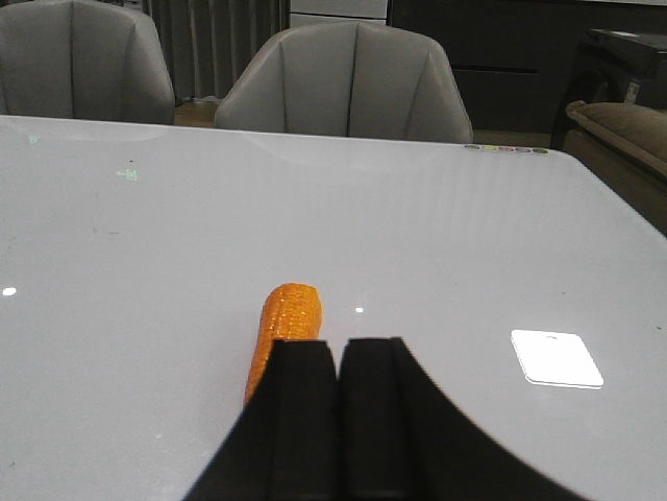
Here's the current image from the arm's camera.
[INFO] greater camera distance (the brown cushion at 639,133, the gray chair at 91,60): The brown cushion
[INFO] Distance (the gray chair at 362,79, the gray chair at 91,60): 600 mm
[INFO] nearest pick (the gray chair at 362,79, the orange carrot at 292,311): The orange carrot
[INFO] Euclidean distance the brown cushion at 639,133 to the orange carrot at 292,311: 1335 mm
